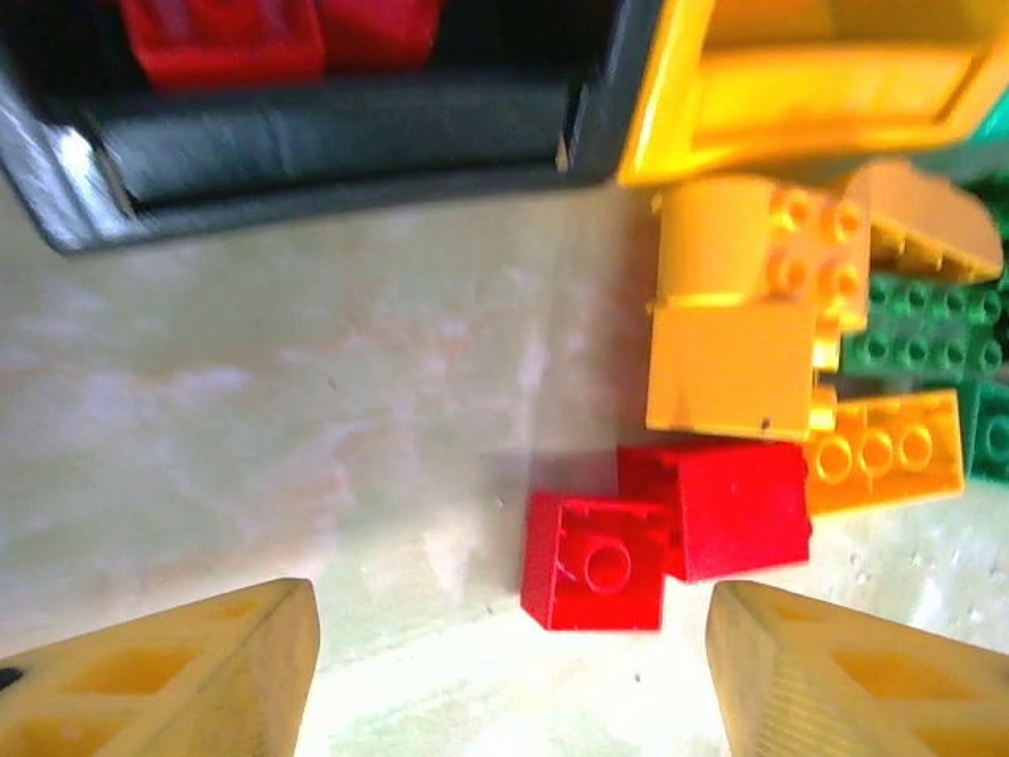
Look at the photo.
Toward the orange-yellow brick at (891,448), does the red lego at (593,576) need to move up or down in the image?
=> Up.
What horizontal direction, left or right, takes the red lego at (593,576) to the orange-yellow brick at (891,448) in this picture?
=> Right.
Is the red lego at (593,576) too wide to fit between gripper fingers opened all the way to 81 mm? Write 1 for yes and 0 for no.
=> 0
